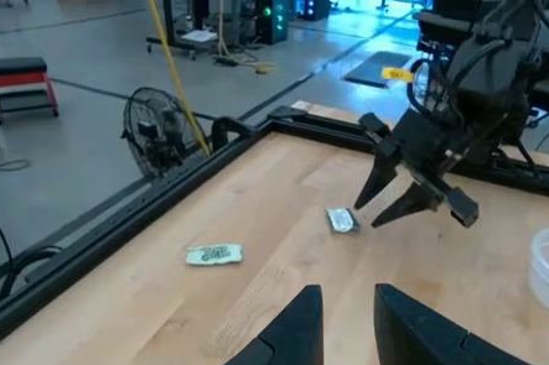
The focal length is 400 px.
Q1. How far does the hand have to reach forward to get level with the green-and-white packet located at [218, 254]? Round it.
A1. 32 cm along the approach axis.

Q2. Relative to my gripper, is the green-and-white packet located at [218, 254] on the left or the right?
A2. From what I can see, left.

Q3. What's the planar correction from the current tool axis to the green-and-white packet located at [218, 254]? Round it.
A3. Move 11 cm to the left and 13 cm down.

